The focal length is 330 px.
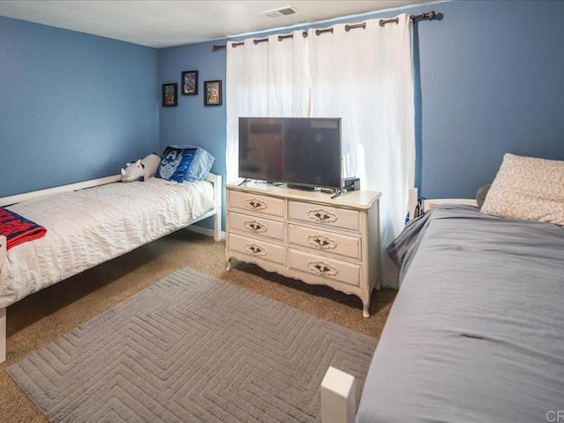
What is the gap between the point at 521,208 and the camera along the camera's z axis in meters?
1.81

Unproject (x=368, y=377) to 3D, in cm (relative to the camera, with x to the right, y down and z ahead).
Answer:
(22, 43, 84)

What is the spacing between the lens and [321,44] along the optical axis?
275cm

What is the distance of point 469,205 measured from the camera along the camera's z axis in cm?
222

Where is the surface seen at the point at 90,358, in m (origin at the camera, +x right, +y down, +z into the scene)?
(-1.11, 0.85, 1.90)

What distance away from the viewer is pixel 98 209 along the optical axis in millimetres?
2558

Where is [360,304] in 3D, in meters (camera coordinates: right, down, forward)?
(0.59, 0.71, 2.49)

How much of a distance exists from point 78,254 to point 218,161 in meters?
1.81

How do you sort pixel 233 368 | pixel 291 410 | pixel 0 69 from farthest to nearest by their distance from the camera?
pixel 0 69, pixel 233 368, pixel 291 410

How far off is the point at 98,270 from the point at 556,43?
3.85m

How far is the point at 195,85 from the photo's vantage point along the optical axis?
12.2 ft

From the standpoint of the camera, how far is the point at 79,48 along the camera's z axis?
3.20 metres

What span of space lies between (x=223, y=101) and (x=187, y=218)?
4.35 ft

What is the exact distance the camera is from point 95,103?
134 inches

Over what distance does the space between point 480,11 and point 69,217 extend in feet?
10.5

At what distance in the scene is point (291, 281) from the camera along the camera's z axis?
2842 millimetres

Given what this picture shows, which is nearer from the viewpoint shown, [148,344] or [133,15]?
[148,344]

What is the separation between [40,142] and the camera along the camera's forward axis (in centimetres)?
300

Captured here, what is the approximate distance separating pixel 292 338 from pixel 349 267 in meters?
0.64

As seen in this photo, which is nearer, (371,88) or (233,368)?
(233,368)

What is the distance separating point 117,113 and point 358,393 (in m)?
3.57

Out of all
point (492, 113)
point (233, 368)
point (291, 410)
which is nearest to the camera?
point (291, 410)

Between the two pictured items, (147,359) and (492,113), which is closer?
(147,359)
